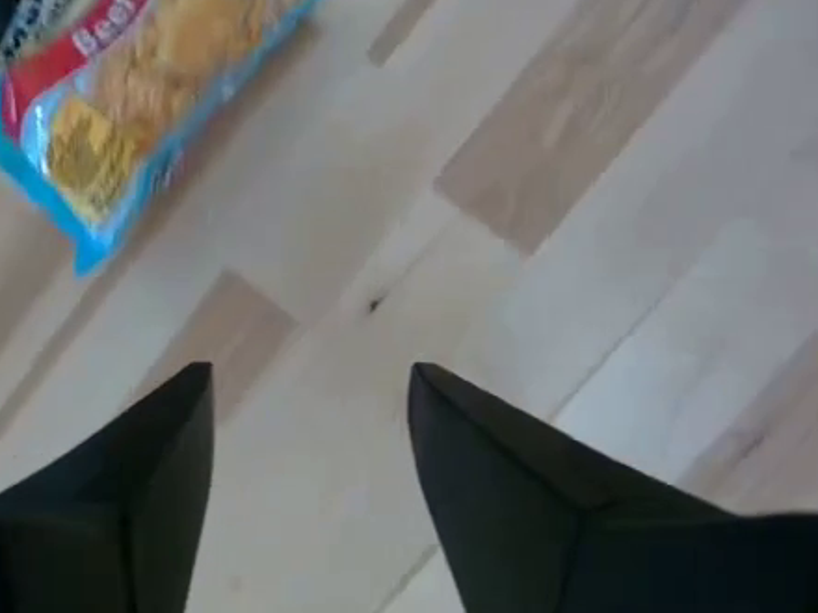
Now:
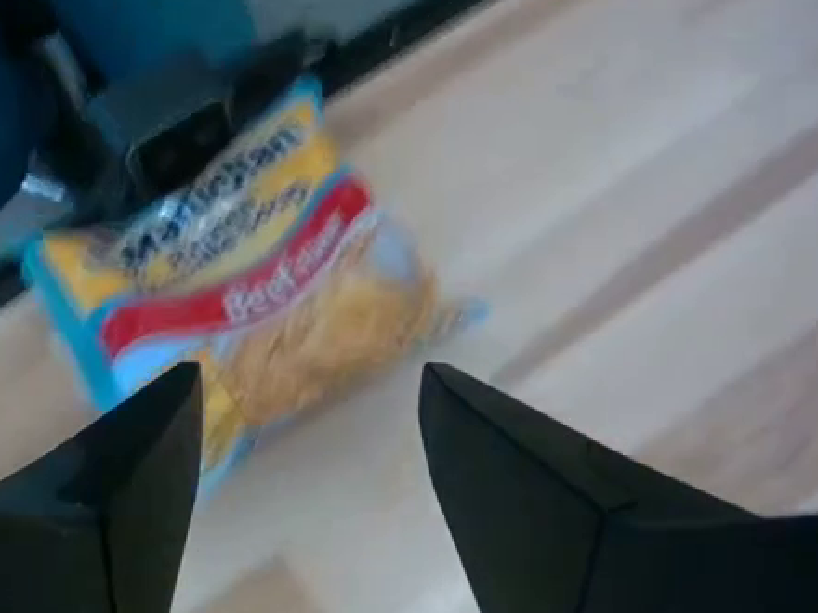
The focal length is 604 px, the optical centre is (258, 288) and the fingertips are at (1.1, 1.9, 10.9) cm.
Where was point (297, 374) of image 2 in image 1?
[159, 83]
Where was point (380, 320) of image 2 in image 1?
[223, 14]
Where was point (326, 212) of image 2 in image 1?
out of view
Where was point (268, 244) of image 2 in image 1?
out of view
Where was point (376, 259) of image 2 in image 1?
out of view
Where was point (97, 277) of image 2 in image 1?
out of view
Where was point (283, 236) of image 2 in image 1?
out of view
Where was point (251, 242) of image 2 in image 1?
out of view
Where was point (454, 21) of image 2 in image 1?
out of view
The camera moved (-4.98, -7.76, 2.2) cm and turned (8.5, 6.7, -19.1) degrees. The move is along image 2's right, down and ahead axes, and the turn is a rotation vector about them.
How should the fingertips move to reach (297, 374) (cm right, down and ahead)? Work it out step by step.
Same point in image 1: (159, 83)
Lens distortion: small
Corrected for the turn = (159, 83) rotated by (-8.5, -6.7, 19.1) degrees = (149, 143)
Shift in y = 143 − 374 = -231 px
Pixels from centre = 143 − 288 = -145 px
Depth = (focal length × move down − pixels from centre × move ahead) / shift = (604 × (-7.76) − (-145) × 2.2) / (-231) = (-4687.04 − (-319)) / (-231) = -4368.04 / (-231) = 18.9 cm
Right of the camera = (x − centre x) × depth / focal length = (297 − 258) × 18.9 / 604 = 1.2 cm
Down from the camera = (y − centre y) × depth / focal length = (374 − 288) × 18.9 / 604 = 2.7 cm
From the fingertips = (right, down, depth) − fingertips = (1.2, 2.7, 18.9) − (1.1, 1.9, 10.9) = (0.1, 0.8, 8.0) cm
If I closed now, would that point be between the fingertips? no
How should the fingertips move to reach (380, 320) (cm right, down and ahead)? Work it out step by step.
Same point in image 1: (223, 14)
Lens distortion: small
Corrected for the turn = (223, 14) rotated by (-8.5, -6.7, 19.1) degrees = (230, 106)
Shift in y = 106 − 320 = -214 px
Pixels from centre = 106 − 288 = -182 px
Depth = (focal length × move down − pixels from centre × move ahead) / shift = (604 × (-7.76) − (-182) × 2.2) / (-214) = (-4687.04 − (-400.4)) / (-214) = -4286.64 / (-214) = 20.0 cm
Right of the camera = (x − centre x) × depth / focal length = (380 − 258) × 20.0 / 604 = 4.0 cm
Down from the camera = (y − centre y) × depth / focal length = (320 − 288) × 20.0 / 604 = 1.1 cm
From the fingertips = (right, down, depth) − fingertips = (4.0, 1.1, 20.0) − (1.1, 1.9, 10.9) = (2.9, -0.8, 9.1) cm
If I closed now, would that point be between the fingertips? no
